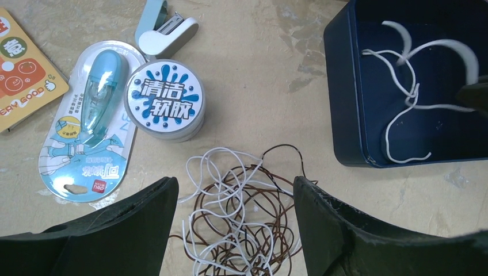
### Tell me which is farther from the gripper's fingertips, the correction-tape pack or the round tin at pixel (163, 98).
correction-tape pack

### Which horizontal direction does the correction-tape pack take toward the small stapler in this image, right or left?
right

